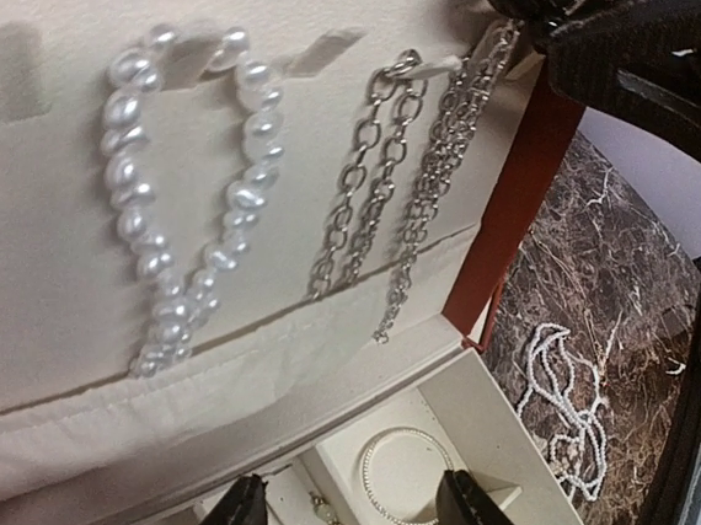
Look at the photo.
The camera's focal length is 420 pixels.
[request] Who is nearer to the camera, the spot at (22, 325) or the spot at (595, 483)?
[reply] spot at (22, 325)
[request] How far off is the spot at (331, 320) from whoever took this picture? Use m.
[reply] 0.136
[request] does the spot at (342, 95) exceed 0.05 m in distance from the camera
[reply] Yep
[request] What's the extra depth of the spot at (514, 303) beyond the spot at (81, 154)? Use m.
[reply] 0.257
